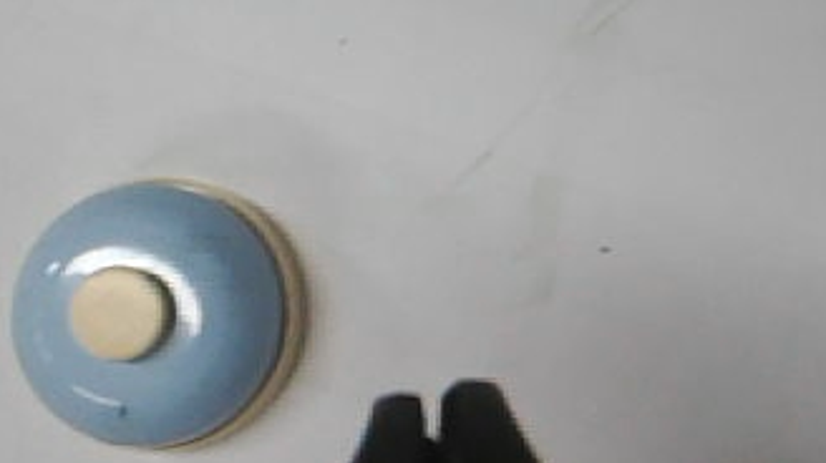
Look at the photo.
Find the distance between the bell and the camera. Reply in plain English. Maybe 257 mm.
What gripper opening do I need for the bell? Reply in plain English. Around 64 mm, I'd say.
